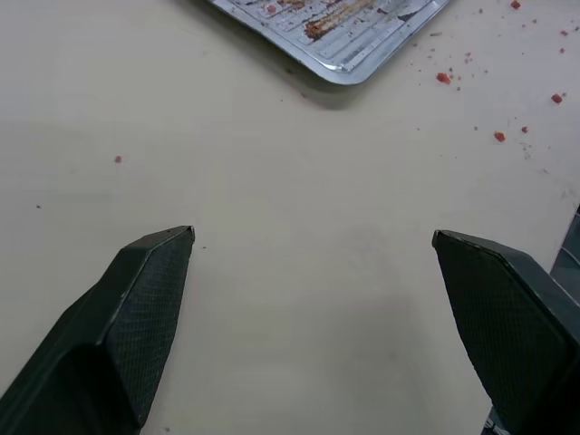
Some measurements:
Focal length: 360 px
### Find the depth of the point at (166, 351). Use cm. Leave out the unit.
8.3

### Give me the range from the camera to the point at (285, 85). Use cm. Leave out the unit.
14.5

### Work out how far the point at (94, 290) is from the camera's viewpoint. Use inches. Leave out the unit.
2.6

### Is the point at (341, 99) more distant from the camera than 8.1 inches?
No.

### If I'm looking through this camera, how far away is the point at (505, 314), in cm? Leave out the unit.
6.9

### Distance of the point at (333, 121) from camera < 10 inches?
Yes.

